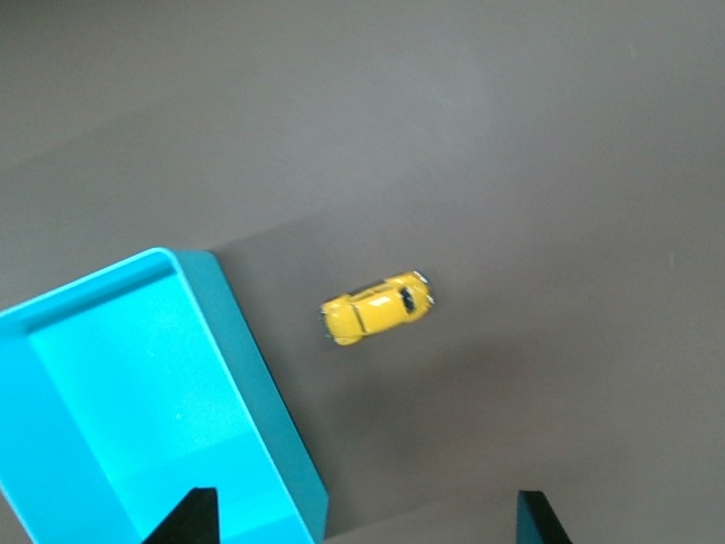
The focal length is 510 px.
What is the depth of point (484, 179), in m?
0.48
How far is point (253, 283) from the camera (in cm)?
50.7
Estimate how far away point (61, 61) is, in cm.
46.8
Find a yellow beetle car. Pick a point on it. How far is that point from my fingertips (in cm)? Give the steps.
Where the fingertips would meet: pixel (370, 499), depth ≈ 16.4 cm
Yellow beetle car: pixel (399, 299), depth ≈ 45.1 cm
Forward = object depth - fingertip depth = 45.1 - 16.4 = 28.7 cm
Right of the fingertips ≈ 0.8 cm
Down from the fingertips ≈ -7.0 cm
Straight-line distance = sqrt(forward^2 + right^2 + down^2) = sqrt(28.7^2 + 0.8^2 + (-7.0)^2) = 29.6 cm
